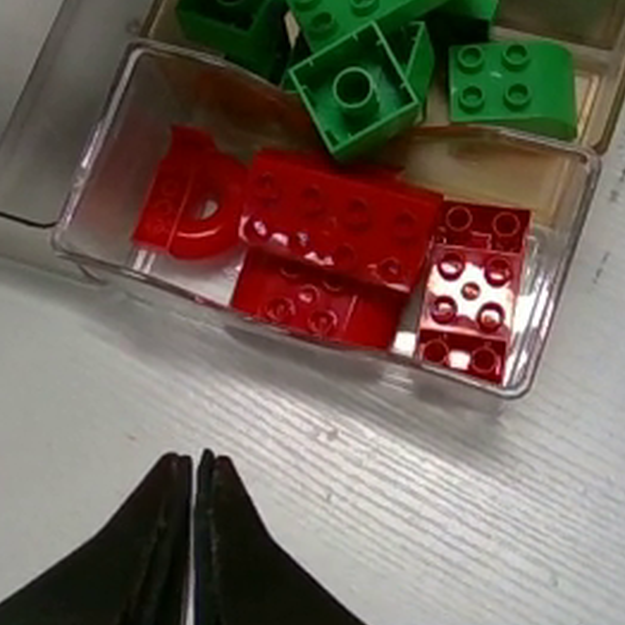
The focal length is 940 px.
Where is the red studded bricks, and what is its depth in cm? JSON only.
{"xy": [342, 227], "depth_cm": 31.1}
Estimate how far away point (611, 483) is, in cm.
32.0
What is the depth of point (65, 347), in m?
0.37
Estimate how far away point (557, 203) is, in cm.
30.9
